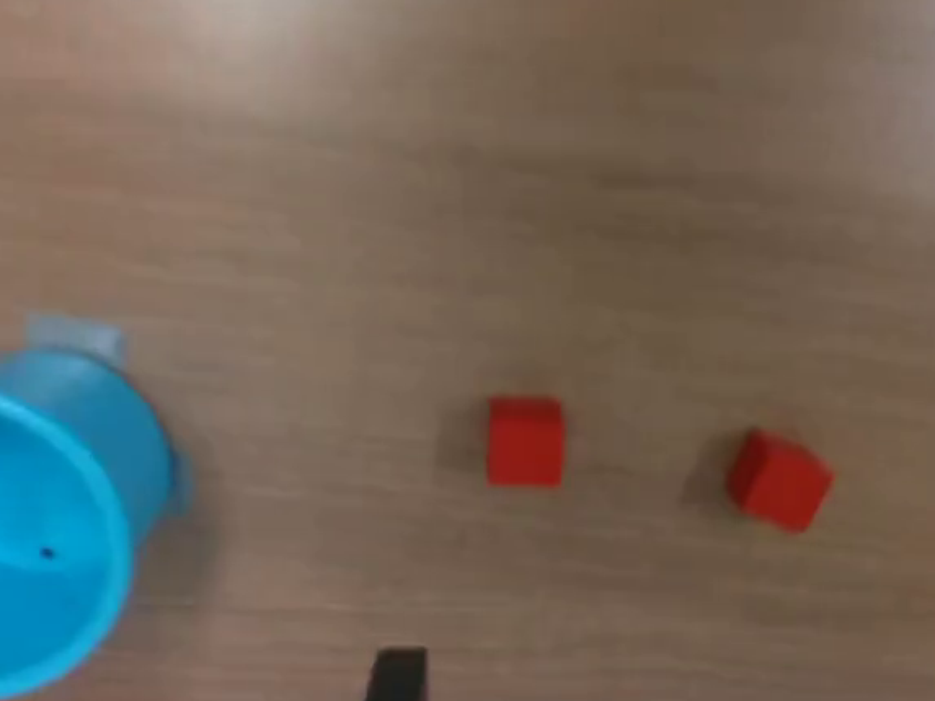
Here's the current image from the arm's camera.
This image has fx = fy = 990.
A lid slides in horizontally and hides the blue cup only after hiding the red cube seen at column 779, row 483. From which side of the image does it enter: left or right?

right

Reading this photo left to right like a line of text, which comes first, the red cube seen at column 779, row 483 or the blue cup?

the blue cup

